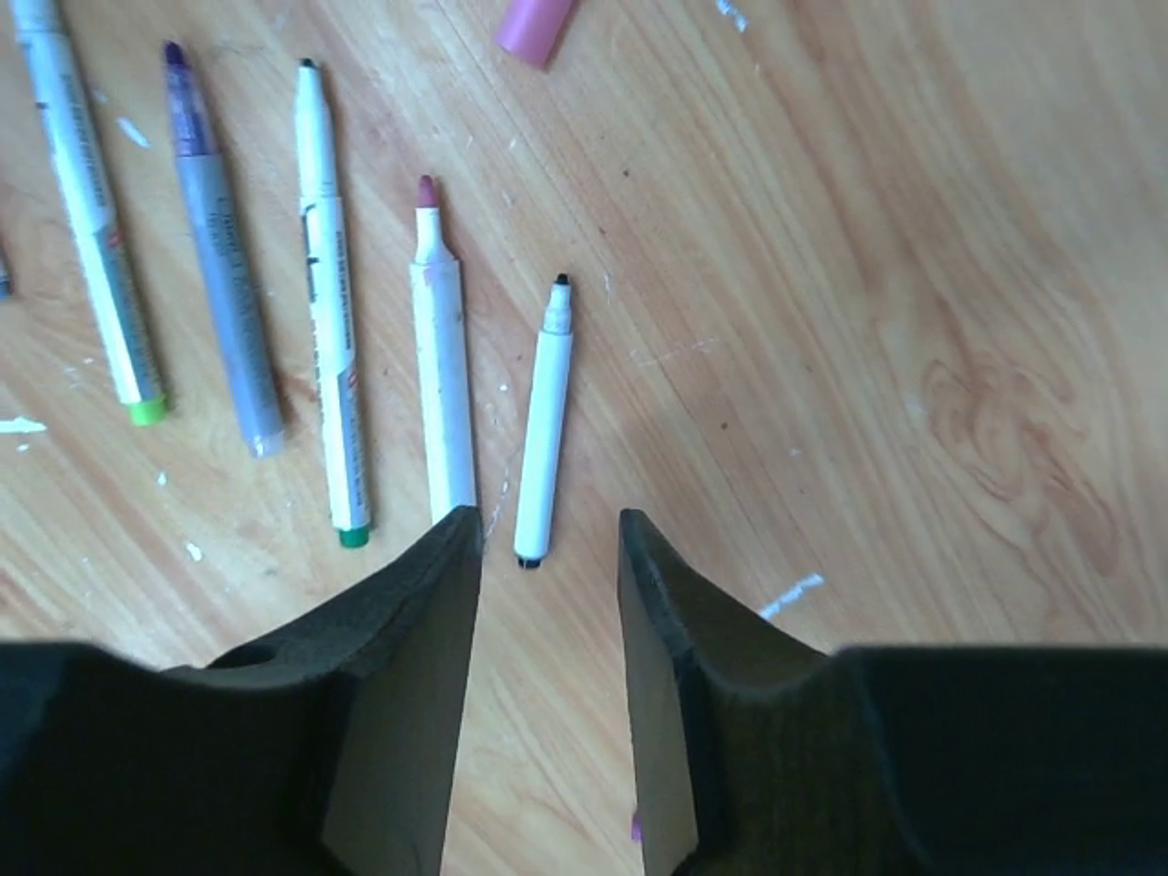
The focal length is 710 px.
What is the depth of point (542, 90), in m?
0.17
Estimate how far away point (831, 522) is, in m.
0.20
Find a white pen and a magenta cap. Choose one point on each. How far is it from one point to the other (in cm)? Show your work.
White pen: pixel (322, 214), depth ≈ 17.5 cm
Magenta cap: pixel (533, 35), depth ≈ 15.6 cm
Offset across the image ≈ 6.3 cm
Depth offset = 17.5 - 15.6 = 1.9 cm
Straight-line distance = √(offset across the image² + depth offset²) = √(6.3² + 1.9²) = 6.6 cm
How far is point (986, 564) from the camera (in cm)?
20.1
